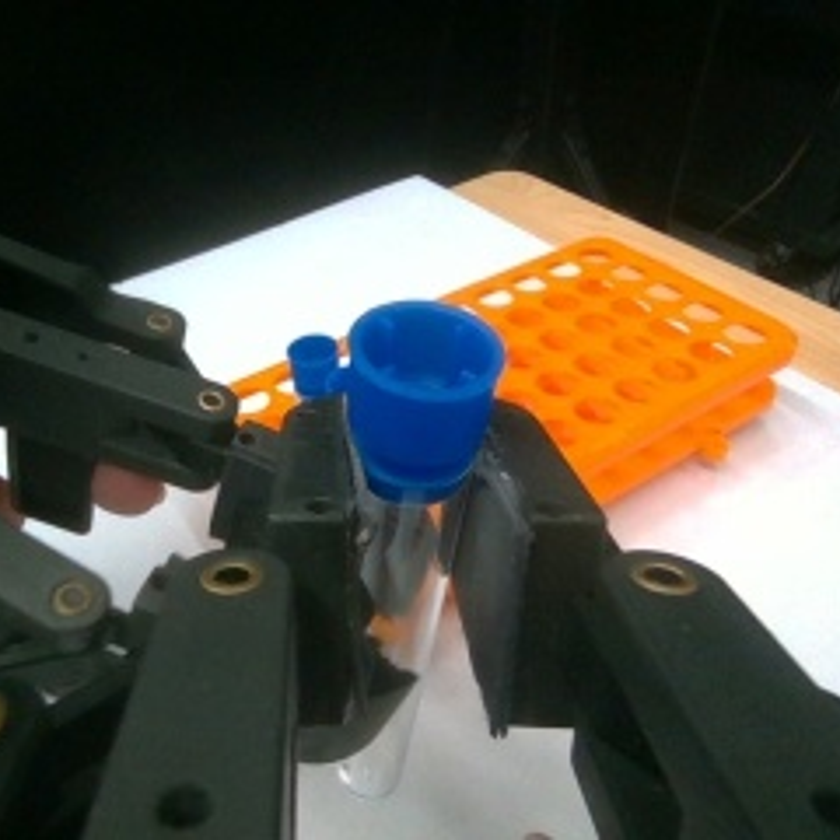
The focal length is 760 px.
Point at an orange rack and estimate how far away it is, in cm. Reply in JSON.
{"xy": [645, 358], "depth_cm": 32.6}
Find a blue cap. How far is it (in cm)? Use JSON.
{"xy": [425, 439], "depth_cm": 7.4}
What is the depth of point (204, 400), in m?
0.147
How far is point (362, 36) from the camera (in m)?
1.233
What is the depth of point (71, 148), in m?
0.986
